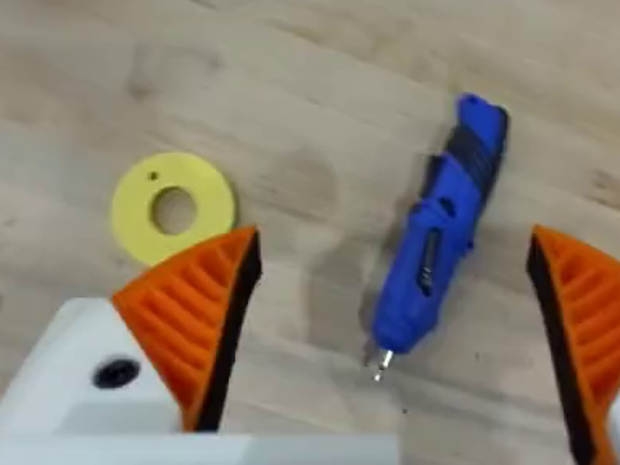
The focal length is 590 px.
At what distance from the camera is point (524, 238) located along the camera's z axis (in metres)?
0.467

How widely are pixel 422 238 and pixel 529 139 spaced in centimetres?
13.3

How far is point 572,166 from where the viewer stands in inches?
18.36

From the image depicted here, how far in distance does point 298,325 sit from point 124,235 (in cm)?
14.8

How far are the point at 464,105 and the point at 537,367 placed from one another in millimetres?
220

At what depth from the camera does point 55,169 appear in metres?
0.476

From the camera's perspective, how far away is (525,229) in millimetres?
467

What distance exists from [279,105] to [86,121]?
149 mm

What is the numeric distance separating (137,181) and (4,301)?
13.7 cm

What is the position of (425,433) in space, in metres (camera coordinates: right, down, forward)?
(0.092, 0.160, 0.468)

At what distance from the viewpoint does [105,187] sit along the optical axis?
475 mm

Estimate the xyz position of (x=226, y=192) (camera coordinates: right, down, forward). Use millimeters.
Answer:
(-63, -31, 456)

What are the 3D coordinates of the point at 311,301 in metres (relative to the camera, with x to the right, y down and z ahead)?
(0.002, 0.054, 0.471)

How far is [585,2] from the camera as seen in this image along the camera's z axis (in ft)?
1.532

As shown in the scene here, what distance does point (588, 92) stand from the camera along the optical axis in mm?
467

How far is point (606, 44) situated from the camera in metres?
0.466

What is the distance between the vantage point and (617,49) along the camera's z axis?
0.466 meters

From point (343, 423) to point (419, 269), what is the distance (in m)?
0.141
